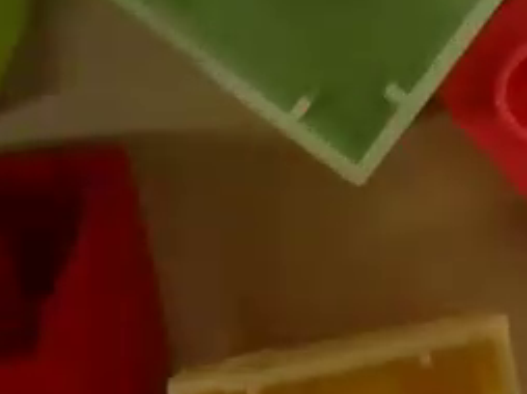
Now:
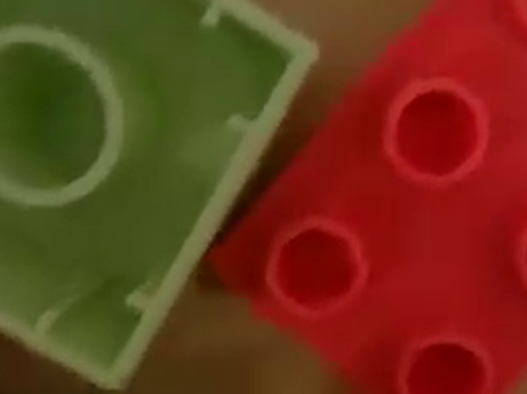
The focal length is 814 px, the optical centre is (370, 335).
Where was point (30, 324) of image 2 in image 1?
[284, 109]
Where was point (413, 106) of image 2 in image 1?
out of view
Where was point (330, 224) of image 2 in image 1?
out of view
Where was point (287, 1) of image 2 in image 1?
out of view
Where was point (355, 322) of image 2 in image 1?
out of view
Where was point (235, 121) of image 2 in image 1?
out of view
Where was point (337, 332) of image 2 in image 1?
out of view
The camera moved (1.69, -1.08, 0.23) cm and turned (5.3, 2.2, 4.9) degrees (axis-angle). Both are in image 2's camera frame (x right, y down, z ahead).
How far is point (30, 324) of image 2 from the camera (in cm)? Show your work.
Same point in image 1: (284, 109)
Lens distortion: small
Without the rotation = (284, 109) rotated by (-5.3, -2.2, -4.9) degrees = (239, 197)
Disparity in x = 239 - 30 = 209 px
Pixels from centre = 239 - 370 = -131 px
Depth = (focal length · move right - pixels from centre · move ahead) / disparity = (814 · 1.69 - (-131) · 0.23) / 209 = (1375.66 - (-30.13)) / 209 = 1405.79 / 209 = 6.7 cm
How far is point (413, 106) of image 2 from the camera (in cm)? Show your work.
Same point in image 1: out of view, so can't triangulate
Depth by eye ≈ 7.5 cm
